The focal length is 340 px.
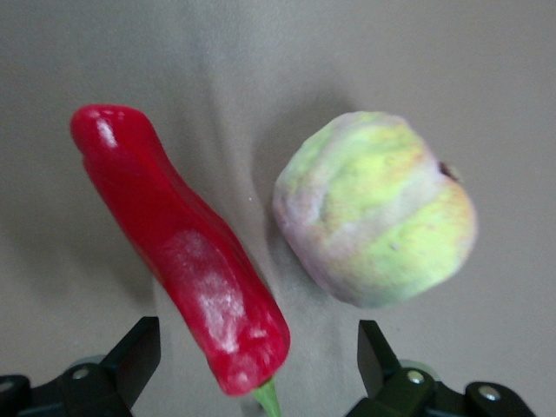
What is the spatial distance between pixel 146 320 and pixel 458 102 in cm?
18.3

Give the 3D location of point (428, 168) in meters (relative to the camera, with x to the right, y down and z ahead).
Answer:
(0.047, -0.014, 0.108)

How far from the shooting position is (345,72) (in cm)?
16.1

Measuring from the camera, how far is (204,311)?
4.94 inches

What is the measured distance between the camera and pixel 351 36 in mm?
159

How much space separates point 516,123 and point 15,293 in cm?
26.4

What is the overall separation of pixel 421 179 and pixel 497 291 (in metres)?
0.13

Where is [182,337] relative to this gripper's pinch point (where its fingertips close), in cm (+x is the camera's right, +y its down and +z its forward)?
(-3.9, 0.1, 0.5)

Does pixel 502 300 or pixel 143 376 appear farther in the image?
pixel 502 300

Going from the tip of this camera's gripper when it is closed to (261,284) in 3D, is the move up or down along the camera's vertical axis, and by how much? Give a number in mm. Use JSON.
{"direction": "up", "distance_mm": 33}

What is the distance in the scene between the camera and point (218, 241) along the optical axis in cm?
12.3

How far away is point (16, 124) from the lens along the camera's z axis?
0.14 metres

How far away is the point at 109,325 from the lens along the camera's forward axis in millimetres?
163

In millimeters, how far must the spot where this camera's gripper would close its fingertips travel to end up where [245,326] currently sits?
41

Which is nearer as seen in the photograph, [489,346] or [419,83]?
[419,83]

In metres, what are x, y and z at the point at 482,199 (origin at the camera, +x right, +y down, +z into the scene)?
(0.111, -0.007, 0.183)

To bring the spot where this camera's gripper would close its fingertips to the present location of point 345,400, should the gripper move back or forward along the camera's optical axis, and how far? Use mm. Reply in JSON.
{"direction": "forward", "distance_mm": 26}

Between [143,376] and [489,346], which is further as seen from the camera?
[489,346]

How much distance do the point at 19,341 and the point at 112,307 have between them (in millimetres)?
45

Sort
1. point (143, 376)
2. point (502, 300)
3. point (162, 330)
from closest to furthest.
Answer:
point (143, 376) < point (162, 330) < point (502, 300)

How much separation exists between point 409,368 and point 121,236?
13.2cm

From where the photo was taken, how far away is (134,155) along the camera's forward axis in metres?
0.11

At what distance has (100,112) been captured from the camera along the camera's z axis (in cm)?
10.2

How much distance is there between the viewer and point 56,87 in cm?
14.3

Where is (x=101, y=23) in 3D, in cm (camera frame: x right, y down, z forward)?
(-7.6, -8.0, 14.2)

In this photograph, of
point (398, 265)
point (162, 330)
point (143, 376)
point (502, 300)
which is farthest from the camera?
point (502, 300)

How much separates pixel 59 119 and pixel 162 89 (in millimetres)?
46
